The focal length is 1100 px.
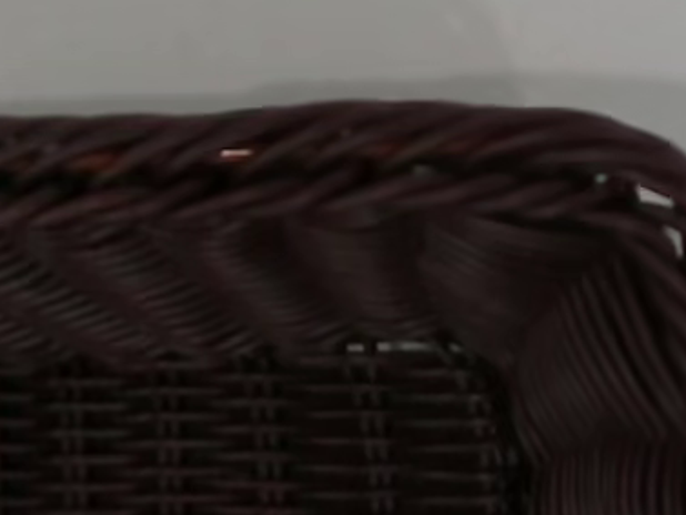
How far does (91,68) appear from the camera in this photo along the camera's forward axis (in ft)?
0.95

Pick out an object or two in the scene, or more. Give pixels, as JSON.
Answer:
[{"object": "basket", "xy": [599, 302]}]

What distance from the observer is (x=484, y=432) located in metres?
0.27

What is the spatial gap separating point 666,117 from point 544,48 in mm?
36

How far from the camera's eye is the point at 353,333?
267 millimetres

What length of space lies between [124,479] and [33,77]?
106mm

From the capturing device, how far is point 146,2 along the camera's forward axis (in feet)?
0.95

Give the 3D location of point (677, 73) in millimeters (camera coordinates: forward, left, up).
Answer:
(277, -86, 47)

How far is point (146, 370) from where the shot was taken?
274 millimetres

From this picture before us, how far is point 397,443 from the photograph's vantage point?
0.27 metres

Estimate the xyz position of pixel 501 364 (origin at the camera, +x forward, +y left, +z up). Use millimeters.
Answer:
(264, -38, -26)

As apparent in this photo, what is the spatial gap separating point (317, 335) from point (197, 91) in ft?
0.24

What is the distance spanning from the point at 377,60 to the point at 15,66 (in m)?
0.10

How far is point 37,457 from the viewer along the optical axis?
275mm

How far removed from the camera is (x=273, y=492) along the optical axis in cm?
27.0
